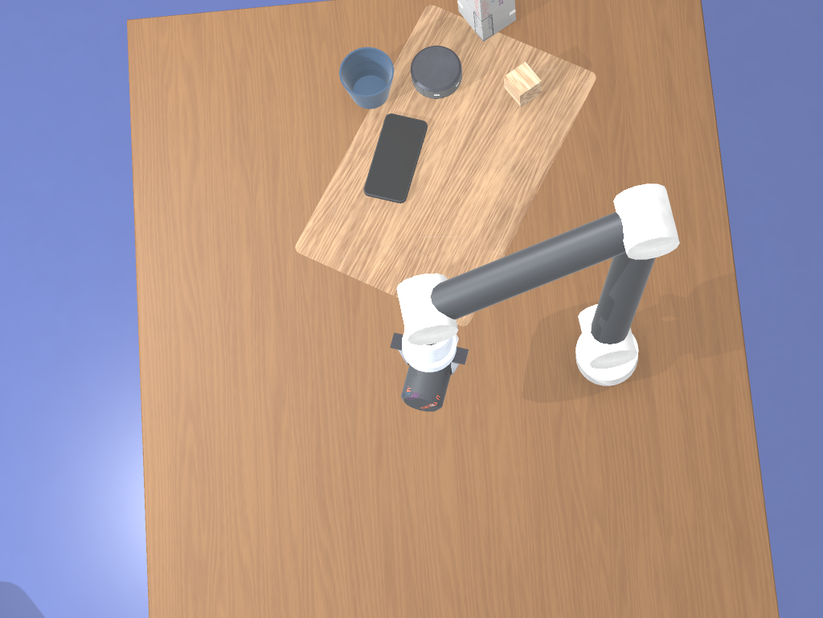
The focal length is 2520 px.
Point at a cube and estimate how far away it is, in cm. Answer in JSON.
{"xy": [522, 84], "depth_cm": 414.0}
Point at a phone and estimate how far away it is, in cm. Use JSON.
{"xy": [395, 158], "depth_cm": 415.0}
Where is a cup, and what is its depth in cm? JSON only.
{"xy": [367, 76], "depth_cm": 420.9}
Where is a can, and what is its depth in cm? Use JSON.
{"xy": [436, 72], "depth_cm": 416.9}
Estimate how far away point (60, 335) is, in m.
4.858
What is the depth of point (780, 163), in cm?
488.4
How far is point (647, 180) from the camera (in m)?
4.116
